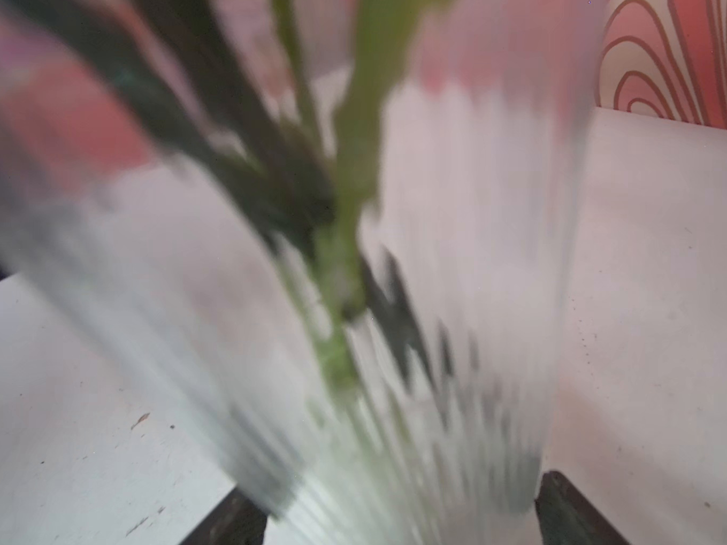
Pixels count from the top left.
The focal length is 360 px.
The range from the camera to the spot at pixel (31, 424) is 23.9 cm.
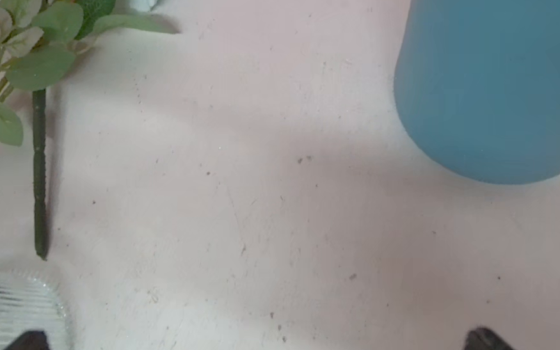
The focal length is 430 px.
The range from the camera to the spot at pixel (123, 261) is 23.9 cm.
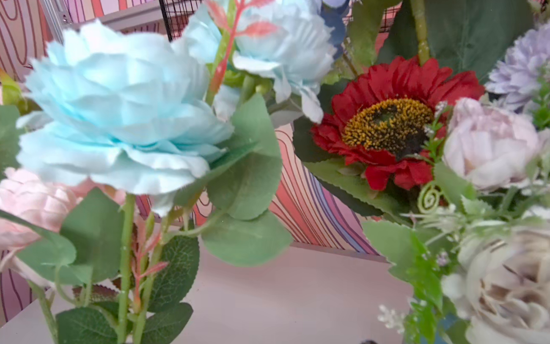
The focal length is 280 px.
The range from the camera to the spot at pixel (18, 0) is 56.1 cm.
